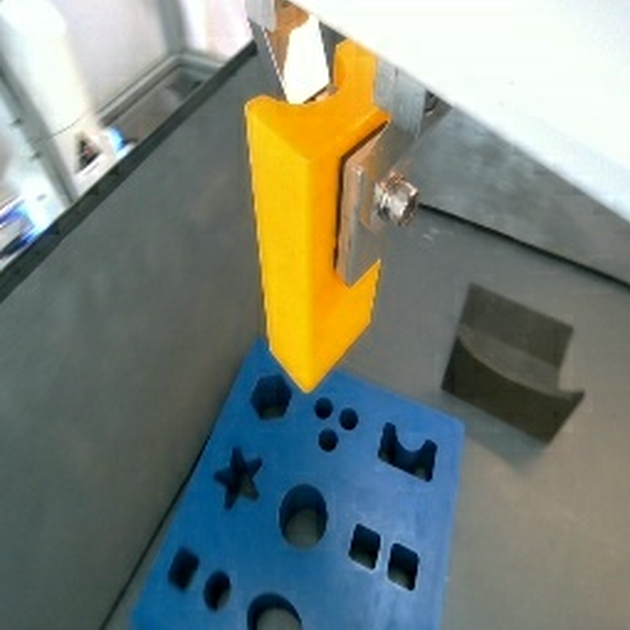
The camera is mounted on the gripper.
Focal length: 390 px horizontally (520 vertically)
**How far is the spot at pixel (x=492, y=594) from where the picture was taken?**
approx. 349 millimeters

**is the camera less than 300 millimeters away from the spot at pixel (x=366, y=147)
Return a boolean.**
true

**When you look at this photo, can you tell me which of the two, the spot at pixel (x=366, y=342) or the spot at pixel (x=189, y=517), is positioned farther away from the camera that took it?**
the spot at pixel (x=366, y=342)

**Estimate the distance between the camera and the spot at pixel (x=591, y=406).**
approx. 438 millimeters

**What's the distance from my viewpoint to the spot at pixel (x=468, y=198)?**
approx. 576 millimeters

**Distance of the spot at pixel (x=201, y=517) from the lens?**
approx. 340 millimeters

